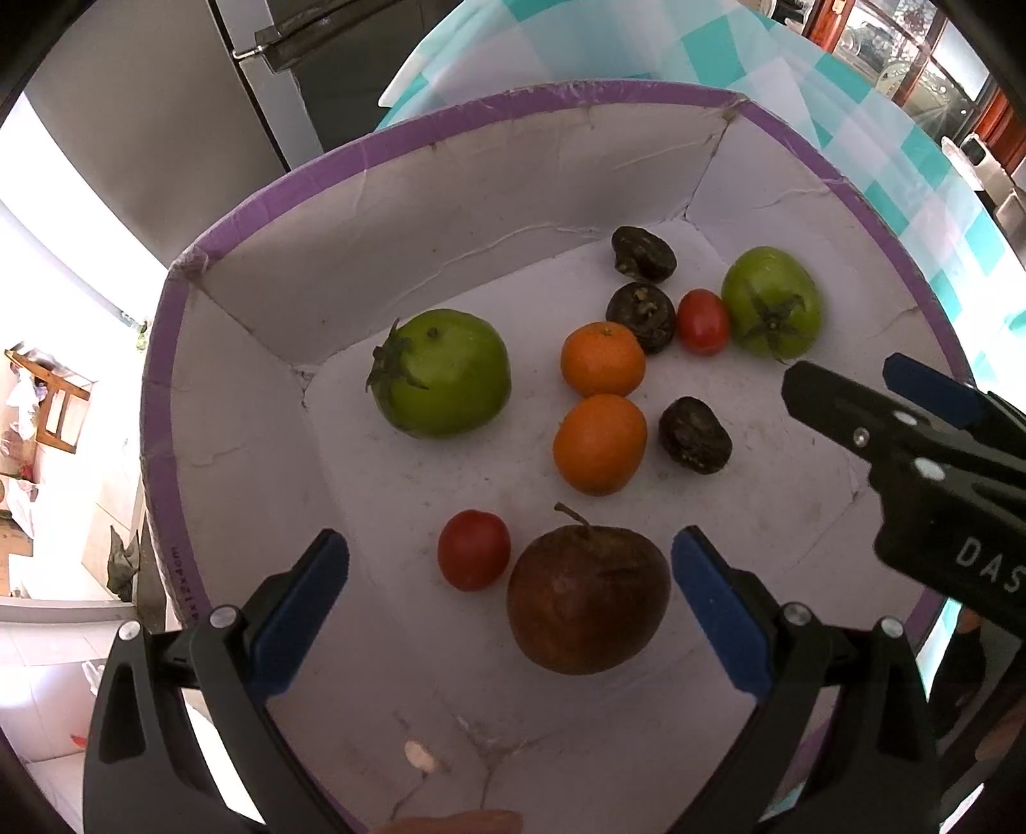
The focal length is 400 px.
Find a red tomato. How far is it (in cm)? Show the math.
Pixel: (473, 549)
Edges: (437, 550), (511, 550)
Size in pixels = 511 - 437 = 74 px
Real size: about 3.2 cm
Distance from the camera = focal length * real size / size in pixels = 400 * 3.2 / 74 = 17.3 cm
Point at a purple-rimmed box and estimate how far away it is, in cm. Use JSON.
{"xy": [449, 122], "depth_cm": 12.3}
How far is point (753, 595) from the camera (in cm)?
7.3
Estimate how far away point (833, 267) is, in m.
0.160
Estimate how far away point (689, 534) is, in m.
0.102
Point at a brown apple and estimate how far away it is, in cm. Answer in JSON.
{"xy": [587, 600], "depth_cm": 12.5}
